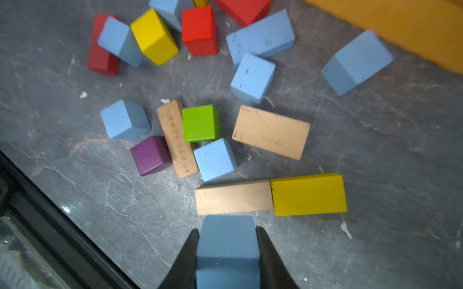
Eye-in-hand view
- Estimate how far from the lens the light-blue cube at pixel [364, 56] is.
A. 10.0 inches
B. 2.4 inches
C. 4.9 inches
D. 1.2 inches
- C.
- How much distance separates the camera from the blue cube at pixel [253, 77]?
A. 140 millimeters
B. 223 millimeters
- A.
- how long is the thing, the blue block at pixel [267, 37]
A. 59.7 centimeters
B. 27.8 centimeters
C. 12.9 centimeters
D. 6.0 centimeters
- D.
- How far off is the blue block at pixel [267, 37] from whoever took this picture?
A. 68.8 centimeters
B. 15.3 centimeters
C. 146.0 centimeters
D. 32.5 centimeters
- B.
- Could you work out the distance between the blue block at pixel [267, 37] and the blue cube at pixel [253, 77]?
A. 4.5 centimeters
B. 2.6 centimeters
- A.
